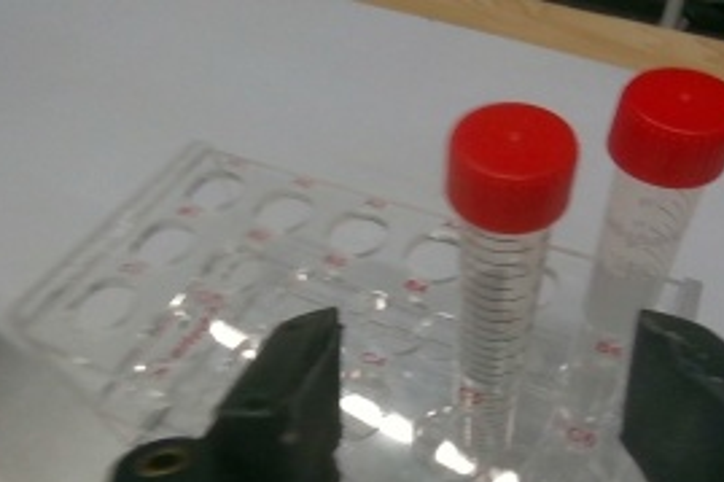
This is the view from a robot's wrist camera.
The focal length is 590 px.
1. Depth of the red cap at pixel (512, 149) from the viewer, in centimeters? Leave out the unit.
8.9
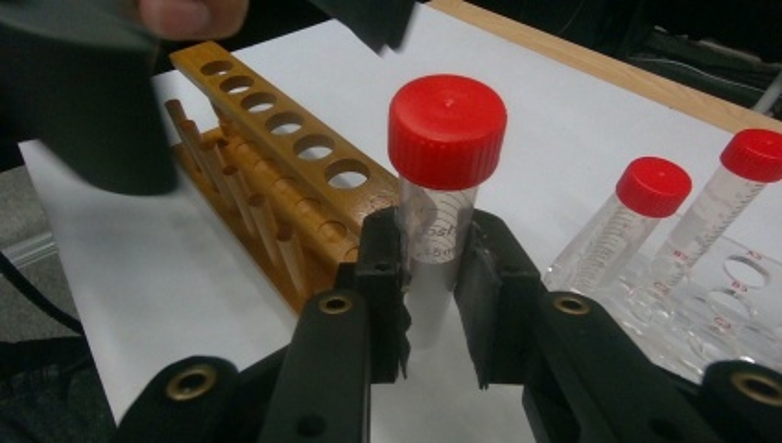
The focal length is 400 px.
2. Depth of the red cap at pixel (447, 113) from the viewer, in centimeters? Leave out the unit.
5.7
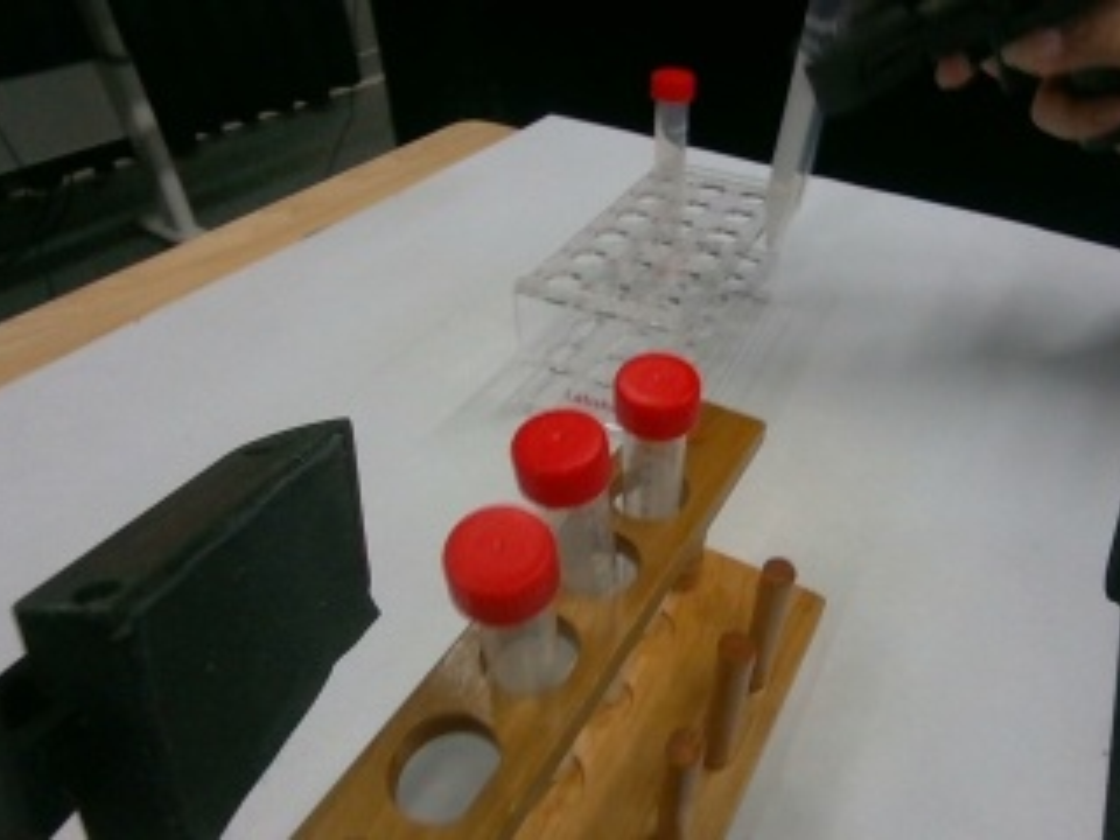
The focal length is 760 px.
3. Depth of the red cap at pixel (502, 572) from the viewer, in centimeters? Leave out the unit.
13.5
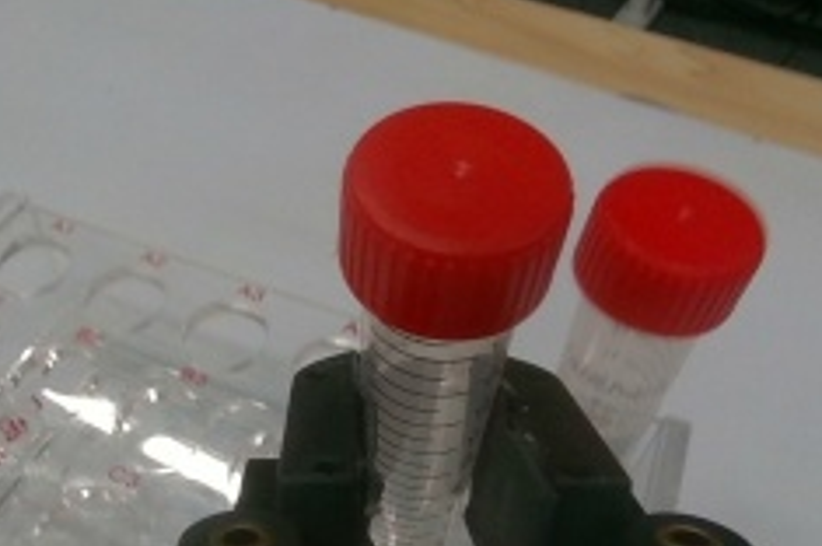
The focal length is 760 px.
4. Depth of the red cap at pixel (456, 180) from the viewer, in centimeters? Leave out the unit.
6.3
